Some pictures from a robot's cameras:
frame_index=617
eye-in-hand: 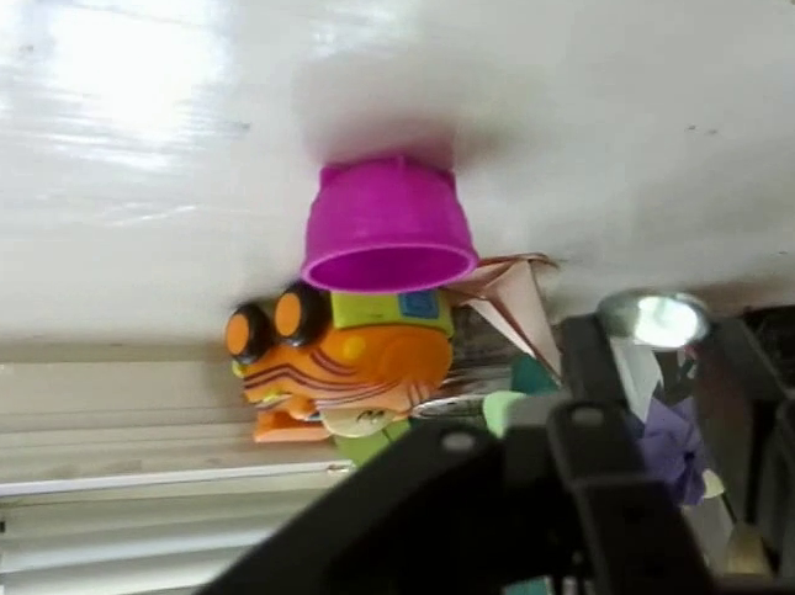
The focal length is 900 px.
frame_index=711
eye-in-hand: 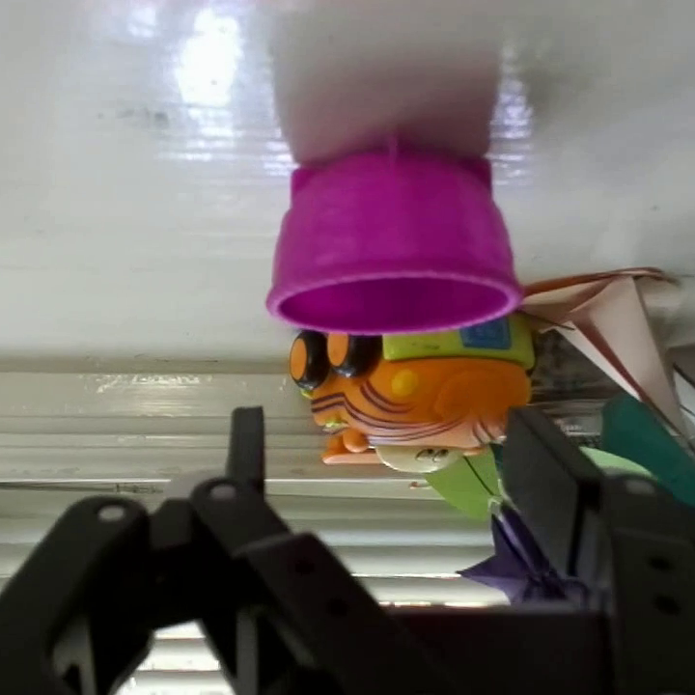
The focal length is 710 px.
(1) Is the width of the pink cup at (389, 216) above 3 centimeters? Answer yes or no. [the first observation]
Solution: yes
